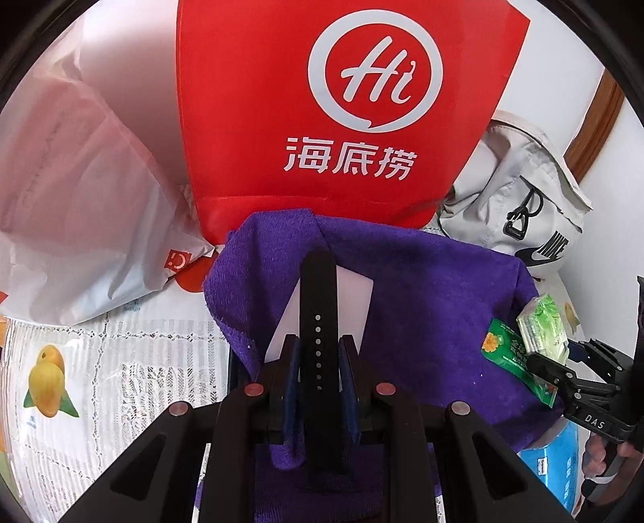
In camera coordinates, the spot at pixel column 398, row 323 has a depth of 7.6 inches.
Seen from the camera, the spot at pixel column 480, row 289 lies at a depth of 9.2 inches.
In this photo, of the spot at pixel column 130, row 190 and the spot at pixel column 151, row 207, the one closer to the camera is the spot at pixel column 130, row 190.
